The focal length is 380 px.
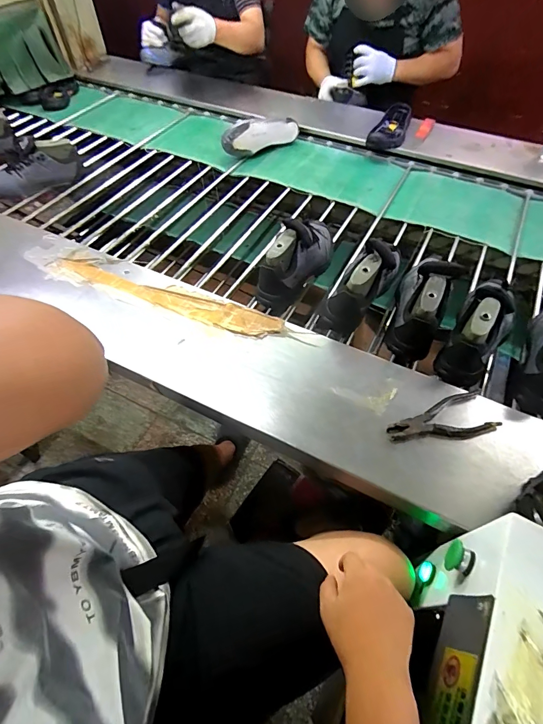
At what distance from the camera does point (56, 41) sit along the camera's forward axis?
59.82 inches

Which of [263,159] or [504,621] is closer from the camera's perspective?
[504,621]

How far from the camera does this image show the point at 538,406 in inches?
27.55

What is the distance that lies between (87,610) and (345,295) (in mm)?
619

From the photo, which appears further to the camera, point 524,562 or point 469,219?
point 469,219

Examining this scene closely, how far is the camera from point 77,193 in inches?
46.88

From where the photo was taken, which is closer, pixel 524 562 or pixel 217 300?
pixel 524 562

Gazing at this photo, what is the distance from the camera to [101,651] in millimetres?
332

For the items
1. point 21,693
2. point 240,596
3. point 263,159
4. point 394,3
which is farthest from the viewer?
point 394,3

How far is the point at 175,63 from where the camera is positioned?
1.748 metres

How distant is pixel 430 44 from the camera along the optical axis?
1.523 m

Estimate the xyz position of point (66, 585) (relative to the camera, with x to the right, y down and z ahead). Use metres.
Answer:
(-0.187, 0.204, 0.348)

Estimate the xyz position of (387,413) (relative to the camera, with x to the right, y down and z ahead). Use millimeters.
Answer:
(201, 90, 653)

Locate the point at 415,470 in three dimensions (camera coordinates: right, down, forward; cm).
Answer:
(23.4, 17.6, 61.2)

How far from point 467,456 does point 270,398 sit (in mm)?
343

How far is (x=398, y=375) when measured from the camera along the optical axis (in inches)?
27.88

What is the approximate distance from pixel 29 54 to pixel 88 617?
1.954 meters

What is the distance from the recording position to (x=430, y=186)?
119.8 centimetres

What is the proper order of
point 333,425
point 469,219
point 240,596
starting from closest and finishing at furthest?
point 240,596, point 333,425, point 469,219

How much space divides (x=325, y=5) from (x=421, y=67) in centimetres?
48.3

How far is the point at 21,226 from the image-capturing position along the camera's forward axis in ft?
3.337

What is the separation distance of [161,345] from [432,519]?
56.7 centimetres

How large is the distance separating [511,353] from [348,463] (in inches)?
35.93
